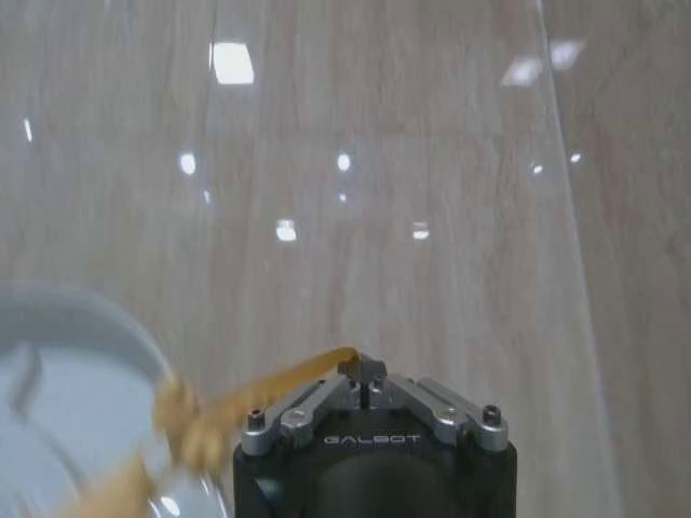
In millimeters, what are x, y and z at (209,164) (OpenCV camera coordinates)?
(-170, -91, 430)

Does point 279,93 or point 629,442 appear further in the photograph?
point 279,93

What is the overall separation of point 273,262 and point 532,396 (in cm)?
28.8

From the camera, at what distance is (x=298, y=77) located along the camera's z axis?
46.7 cm

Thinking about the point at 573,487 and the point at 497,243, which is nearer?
the point at 573,487

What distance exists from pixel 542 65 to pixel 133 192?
537mm

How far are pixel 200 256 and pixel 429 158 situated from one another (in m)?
0.28

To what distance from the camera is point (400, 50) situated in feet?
1.57

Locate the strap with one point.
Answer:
[271, 382]

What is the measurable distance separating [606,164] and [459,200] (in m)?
0.15

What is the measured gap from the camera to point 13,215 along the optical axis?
0.40 metres

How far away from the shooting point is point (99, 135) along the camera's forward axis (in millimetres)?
439

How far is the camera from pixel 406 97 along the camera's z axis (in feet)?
1.50

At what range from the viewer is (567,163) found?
420mm

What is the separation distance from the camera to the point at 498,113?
1.464 feet

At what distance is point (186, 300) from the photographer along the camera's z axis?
1.248ft

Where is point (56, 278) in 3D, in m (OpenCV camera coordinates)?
(-0.322, 0.013, 0.384)
